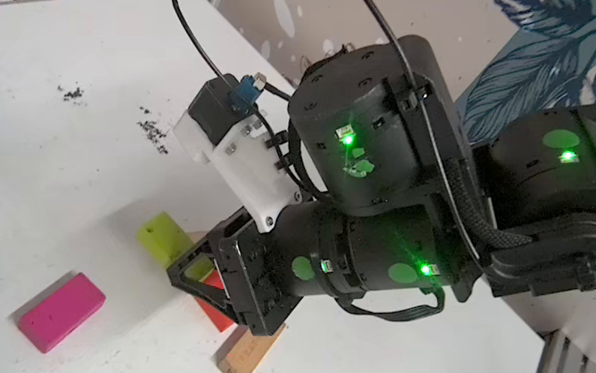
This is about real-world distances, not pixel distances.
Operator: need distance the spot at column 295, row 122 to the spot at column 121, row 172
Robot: about 29.3 centimetres
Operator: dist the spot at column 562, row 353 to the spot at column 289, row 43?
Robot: about 56.6 centimetres
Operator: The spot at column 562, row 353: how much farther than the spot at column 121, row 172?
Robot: about 21.3 centimetres
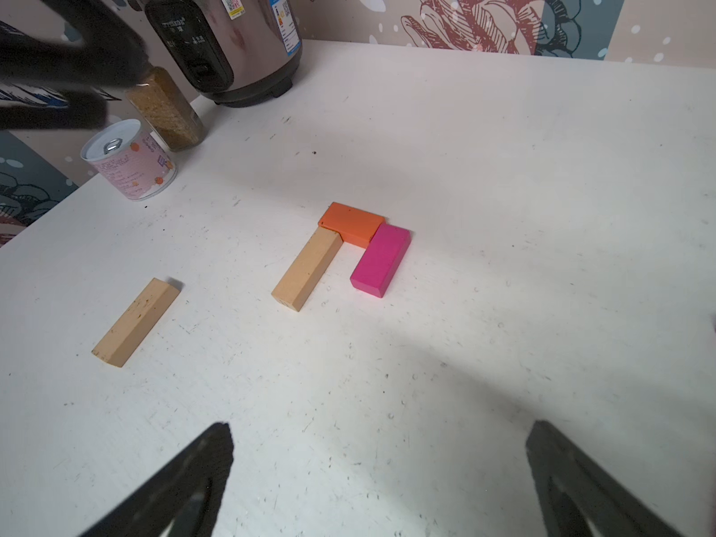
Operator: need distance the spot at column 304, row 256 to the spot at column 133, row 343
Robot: about 16.7 centimetres
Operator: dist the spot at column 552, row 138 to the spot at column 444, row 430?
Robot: about 29.0 centimetres
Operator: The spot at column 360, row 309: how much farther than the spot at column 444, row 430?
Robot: about 6.1 centimetres
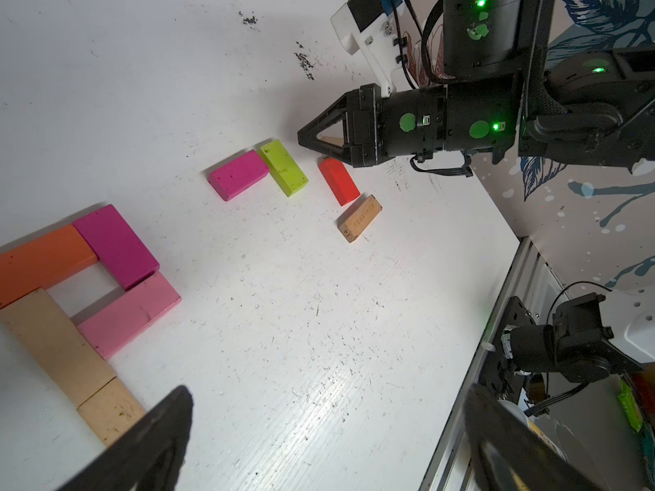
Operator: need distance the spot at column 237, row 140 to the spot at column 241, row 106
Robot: about 4.9 centimetres
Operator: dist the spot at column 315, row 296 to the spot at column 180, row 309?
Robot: about 13.2 centimetres
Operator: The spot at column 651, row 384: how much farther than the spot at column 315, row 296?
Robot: about 36.1 centimetres
